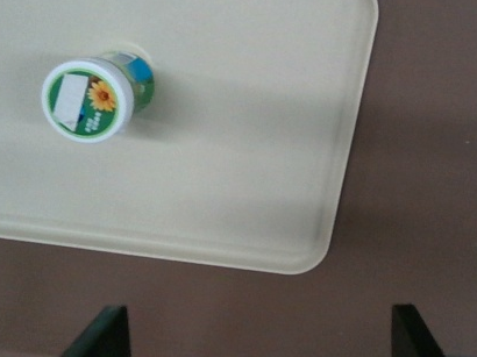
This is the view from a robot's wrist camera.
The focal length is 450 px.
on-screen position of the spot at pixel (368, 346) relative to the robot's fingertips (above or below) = below
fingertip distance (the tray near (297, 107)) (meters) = 0.242
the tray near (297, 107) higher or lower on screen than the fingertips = higher
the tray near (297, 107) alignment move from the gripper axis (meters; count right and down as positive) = (0.014, -0.063)
